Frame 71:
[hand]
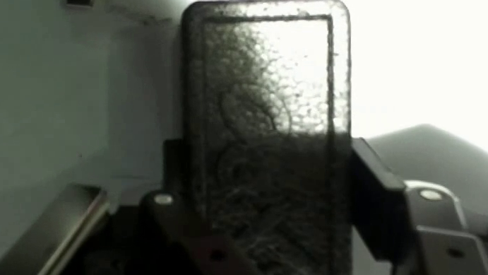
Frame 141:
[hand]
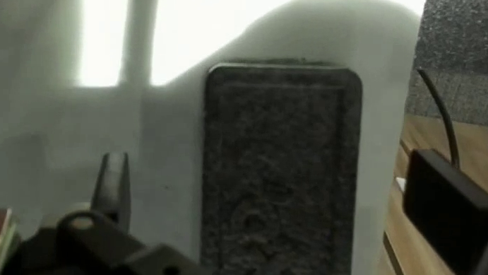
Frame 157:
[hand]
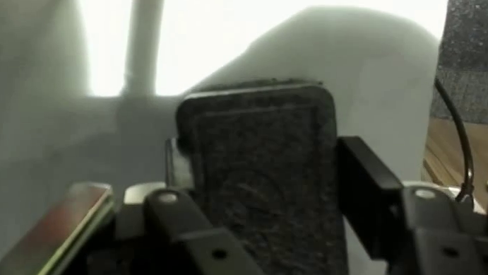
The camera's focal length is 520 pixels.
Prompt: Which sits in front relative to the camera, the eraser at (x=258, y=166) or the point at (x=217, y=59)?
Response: The nearer one is the eraser at (x=258, y=166).

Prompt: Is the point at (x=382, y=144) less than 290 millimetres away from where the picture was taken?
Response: Yes

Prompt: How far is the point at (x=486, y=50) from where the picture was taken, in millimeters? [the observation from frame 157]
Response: The camera is 231 millimetres from the point at (x=486, y=50).

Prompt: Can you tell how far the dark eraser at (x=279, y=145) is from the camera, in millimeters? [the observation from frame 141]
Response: Estimated at 178 millimetres.

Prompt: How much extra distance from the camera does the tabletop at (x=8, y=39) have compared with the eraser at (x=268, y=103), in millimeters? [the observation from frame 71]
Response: By about 29 millimetres.

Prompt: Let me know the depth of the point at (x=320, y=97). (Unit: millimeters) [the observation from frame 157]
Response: The depth is 170 millimetres.

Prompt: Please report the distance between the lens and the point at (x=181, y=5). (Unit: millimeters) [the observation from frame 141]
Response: 192 millimetres.

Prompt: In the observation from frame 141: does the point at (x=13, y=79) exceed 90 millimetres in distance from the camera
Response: Yes

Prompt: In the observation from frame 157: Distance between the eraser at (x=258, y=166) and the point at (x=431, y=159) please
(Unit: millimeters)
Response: About 783 millimetres.

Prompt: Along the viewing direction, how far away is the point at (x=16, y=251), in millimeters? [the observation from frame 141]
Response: About 106 millimetres.

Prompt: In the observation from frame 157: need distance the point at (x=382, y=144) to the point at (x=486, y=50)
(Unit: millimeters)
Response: About 73 millimetres.

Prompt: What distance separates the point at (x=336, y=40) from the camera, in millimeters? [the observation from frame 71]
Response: 152 millimetres, roughly.

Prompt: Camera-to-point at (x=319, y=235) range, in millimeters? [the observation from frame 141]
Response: Looks like 183 millimetres.

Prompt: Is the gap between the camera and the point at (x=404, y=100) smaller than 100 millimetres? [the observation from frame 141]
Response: No

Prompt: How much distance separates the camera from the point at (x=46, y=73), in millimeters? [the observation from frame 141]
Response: 198 millimetres or so.

